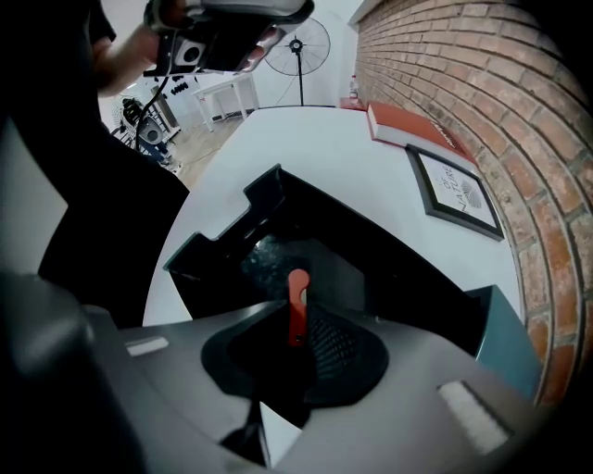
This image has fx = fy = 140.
The distance between the lens and the surface at (372, 211) is 15.2 centimeters.
The range from the camera to the surface at (278, 263) is 13.2 centimeters.
Along the camera's viewing axis, the surface at (263, 143) is 22.8 centimeters out.
Between the surface at (271, 122) and the surface at (388, 198), the object deeper in the scene is the surface at (271, 122).
Of the surface at (311, 246) and the surface at (221, 143), the more distant from the viewpoint is the surface at (221, 143).
